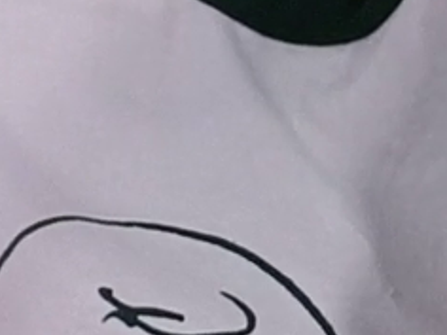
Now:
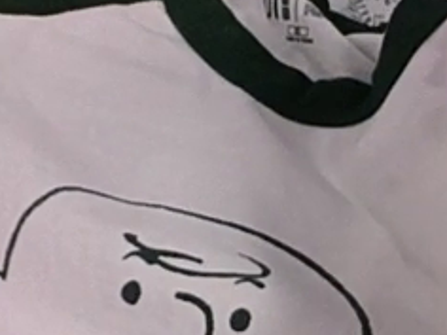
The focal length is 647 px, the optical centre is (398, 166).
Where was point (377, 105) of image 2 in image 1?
[392, 0]
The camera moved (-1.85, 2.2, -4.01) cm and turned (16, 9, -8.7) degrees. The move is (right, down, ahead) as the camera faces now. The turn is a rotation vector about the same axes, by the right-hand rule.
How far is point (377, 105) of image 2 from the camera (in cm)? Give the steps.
Match in image 1: (392, 0)
Lens distortion: small
Corrected for the turn = (392, 0) rotated by (-16, -9, 8.7) degrees = (302, 176)
Parallax in x = 302 − 377 = -75 px
Pixels from centre = 302 − 398 = -96 px
Depth = (focal length × move right − pixels from centre × move ahead) ÷ parallax = (647 × (-1.85) − (-96) × (-4.01)) ÷ (-75) = (-1196.95 − 384.96) ÷ (-75) = -1581.91 ÷ (-75) = 21.1 cm
